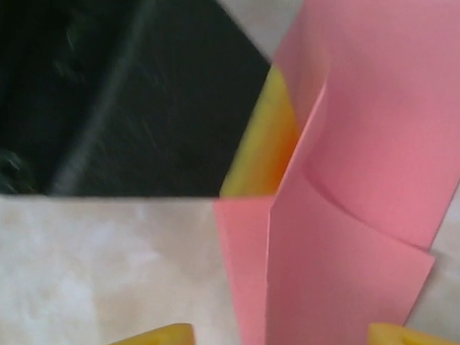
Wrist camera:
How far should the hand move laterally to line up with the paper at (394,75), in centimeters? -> right: 4.3 cm
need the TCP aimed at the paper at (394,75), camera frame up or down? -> up
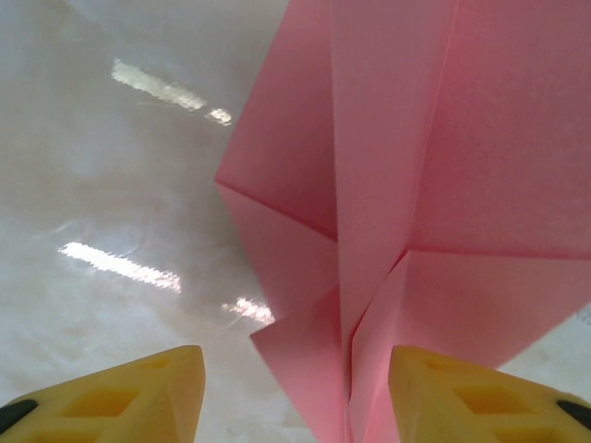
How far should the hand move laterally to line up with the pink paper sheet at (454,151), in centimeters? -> right: 4.4 cm
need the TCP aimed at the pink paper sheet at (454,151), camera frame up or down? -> up
